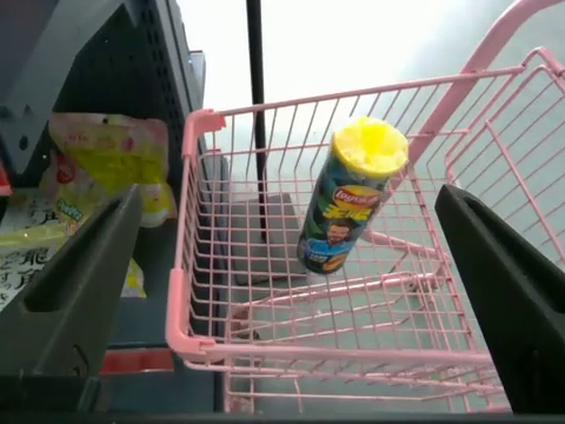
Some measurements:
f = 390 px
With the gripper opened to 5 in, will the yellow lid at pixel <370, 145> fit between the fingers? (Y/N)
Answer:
Y
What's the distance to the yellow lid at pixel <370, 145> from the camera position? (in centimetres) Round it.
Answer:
32 cm
